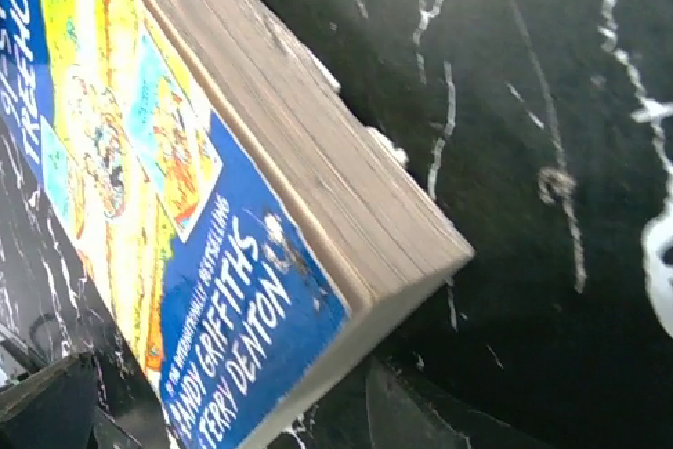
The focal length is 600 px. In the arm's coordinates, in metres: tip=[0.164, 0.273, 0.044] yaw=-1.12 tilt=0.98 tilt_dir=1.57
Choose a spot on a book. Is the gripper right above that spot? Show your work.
Book: at (264, 241)
Going straight down, the gripper lands at: (240, 361)
Offset right in the image ≈ 0.011 m
Offset up in the image ≈ 0.037 m
Image right, in the arm's axes = (cos(yaw), sin(yaw)) = (cos(-1.12), sin(-1.12)) = (0.436, -0.900)
Image up, in the arm's axes = (-sin(yaw), cos(yaw)) = (0.900, 0.436)
Move = offset right * image right + offset up * image up = 0.011 * (0.436, -0.900) + 0.037 * (0.900, 0.436) = (0.038, 0.006) m
Goal = tip + move = (0.164, 0.273) + (0.038, 0.006) = (0.202, 0.279) m
Distance to move = sqrt(0.038^2 + 0.006^2) = 0.038 m
Lined up (within 0.02 m)? 0.038 >= 0.02, so no
